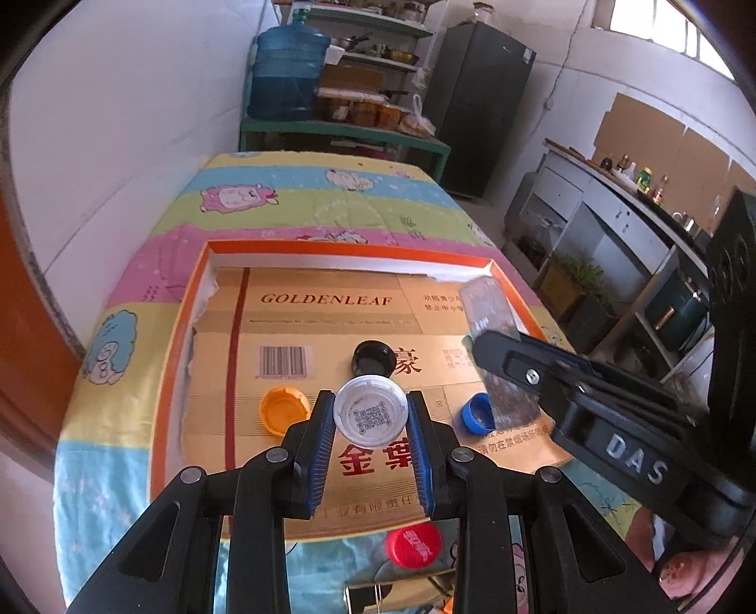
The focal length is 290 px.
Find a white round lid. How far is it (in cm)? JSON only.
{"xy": [371, 410], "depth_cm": 11.8}
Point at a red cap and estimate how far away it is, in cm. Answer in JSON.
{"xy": [413, 546], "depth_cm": 12.1}
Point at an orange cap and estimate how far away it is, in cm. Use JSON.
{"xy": [284, 405], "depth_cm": 16.5}
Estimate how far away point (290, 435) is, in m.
0.093
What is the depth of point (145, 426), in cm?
13.7
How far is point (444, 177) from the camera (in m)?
2.014
